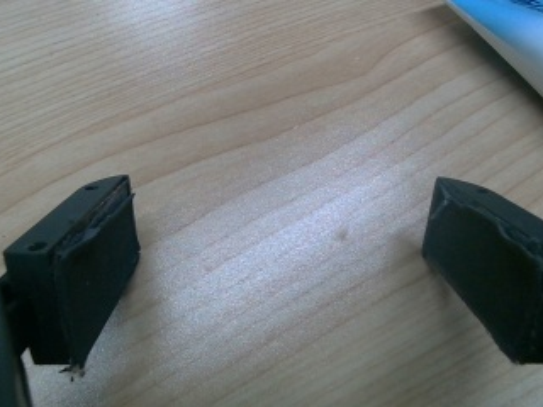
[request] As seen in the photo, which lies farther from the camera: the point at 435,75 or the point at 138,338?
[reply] The point at 435,75
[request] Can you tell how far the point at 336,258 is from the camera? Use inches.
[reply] 4.1 in
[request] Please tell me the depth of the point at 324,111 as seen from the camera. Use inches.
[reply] 4.9 in
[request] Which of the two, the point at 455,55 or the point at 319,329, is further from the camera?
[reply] The point at 455,55
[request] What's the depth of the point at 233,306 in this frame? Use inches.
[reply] 3.8 in
